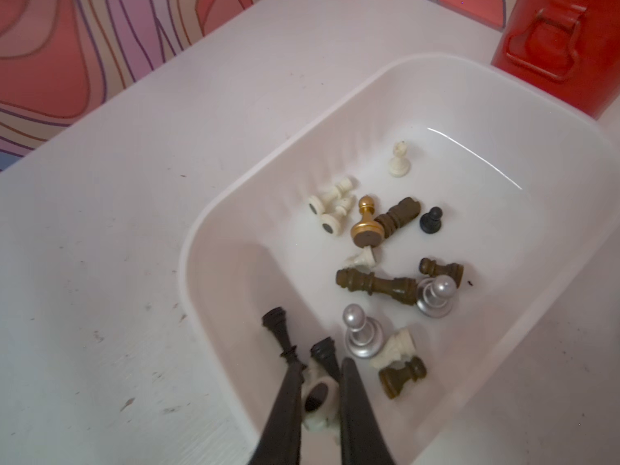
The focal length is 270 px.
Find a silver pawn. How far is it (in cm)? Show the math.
Position in the image: (363, 327)
Endpoints: (361, 308), (366, 358)
Size in the image = √((366 − 361)² + (358 − 308)²) = 50 px
Real size ≈ 3.1 cm
Depth = focal length × real size ÷ size in the image = 270 × 3.1 ÷ 50 = 16.7 cm
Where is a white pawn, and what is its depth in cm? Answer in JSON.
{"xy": [398, 162], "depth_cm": 24.2}
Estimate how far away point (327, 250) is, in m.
0.223
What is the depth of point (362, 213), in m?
0.224
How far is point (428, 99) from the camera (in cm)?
24.2
